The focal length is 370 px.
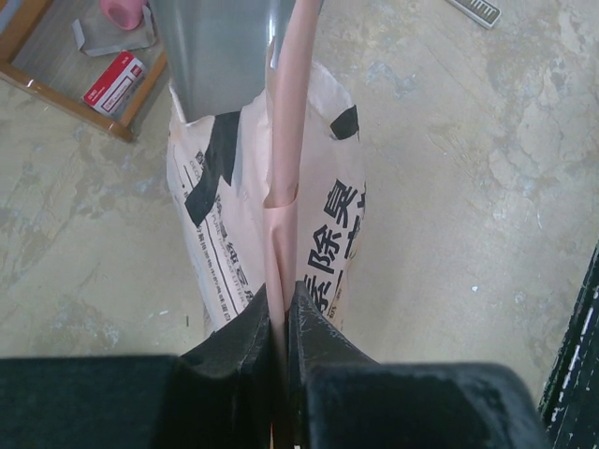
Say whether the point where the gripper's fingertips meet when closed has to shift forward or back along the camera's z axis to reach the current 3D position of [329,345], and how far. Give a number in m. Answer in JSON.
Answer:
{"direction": "back", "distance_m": 0.064}

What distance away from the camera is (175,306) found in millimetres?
376

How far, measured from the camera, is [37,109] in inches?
16.26

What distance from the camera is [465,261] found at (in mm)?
374

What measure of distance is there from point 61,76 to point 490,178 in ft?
1.62

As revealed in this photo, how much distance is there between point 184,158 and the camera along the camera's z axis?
0.669 ft

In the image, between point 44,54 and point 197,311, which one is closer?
point 197,311

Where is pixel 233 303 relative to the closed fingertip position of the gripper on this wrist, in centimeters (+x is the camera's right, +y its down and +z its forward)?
(-2.9, 1.5, 4.4)

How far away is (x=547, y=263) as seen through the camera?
1.216ft

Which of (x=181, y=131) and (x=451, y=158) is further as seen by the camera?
(x=451, y=158)

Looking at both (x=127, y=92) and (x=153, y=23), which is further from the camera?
(x=153, y=23)

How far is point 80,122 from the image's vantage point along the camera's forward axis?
409mm

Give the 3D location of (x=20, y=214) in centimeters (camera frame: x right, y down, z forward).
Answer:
(-31.3, -1.4, 39.6)

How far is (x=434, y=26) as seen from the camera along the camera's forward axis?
41.1 centimetres

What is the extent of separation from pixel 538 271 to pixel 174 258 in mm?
378

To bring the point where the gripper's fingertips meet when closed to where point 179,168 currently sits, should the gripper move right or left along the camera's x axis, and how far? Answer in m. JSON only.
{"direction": "left", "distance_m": 0.065}

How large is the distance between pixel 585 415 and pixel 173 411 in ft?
1.46

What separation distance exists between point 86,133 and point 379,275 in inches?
14.17

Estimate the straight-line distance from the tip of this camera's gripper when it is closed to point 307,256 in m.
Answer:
0.03

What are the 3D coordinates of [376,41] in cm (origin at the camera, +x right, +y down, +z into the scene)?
(8.2, -21.2, 41.1)

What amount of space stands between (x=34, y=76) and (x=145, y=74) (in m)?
0.14

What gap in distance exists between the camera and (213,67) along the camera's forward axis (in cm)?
17.7

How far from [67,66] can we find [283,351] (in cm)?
46.0

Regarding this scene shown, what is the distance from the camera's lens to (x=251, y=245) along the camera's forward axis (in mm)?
172

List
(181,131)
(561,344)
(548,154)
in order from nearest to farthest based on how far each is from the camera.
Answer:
(181,131), (561,344), (548,154)

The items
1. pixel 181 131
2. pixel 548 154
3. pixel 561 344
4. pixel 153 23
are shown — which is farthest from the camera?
pixel 153 23

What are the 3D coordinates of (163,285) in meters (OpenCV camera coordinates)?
(-0.147, 0.061, 0.379)
